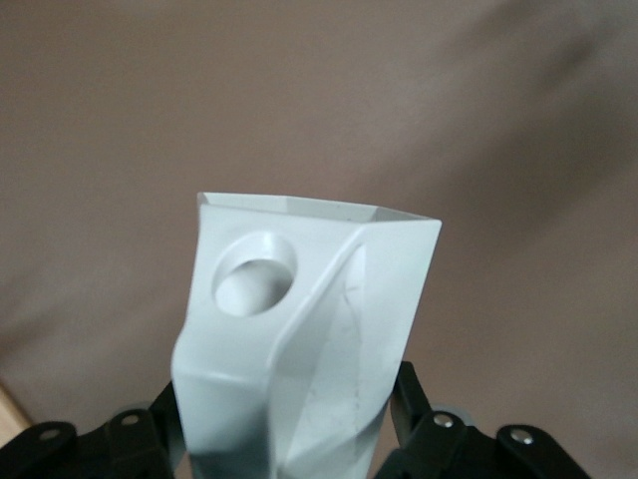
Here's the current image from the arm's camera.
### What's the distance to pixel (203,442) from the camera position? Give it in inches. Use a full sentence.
The estimated depth of pixel (203,442) from the camera is 3.9 inches.

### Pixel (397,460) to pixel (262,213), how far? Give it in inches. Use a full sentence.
The direct distance between pixel (397,460) and pixel (262,213) works out to 2.7 inches.

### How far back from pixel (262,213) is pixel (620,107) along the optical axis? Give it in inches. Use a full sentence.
Pixel (620,107) sits deeper in the scene than pixel (262,213), by 17.3 inches.

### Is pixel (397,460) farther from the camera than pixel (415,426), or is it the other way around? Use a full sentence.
Ranking pixel (397,460) and pixel (415,426) by depth, the farther comes out as pixel (415,426).

